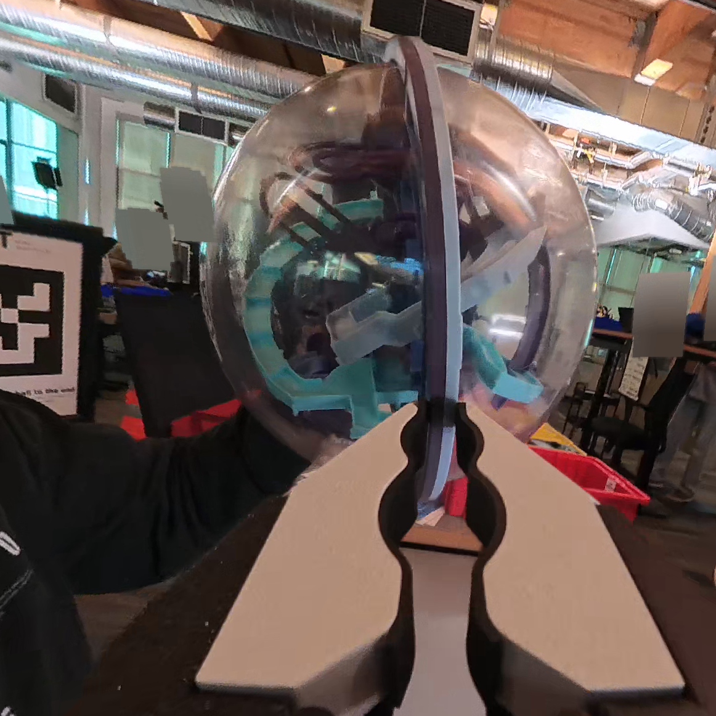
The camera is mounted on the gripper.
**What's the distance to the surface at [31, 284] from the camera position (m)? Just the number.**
0.794

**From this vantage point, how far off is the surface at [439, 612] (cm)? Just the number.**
65.4

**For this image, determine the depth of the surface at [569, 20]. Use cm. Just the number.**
397.4

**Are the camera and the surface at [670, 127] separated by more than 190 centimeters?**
Yes

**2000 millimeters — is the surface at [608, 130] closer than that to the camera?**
No

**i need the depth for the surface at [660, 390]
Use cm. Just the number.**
346.8

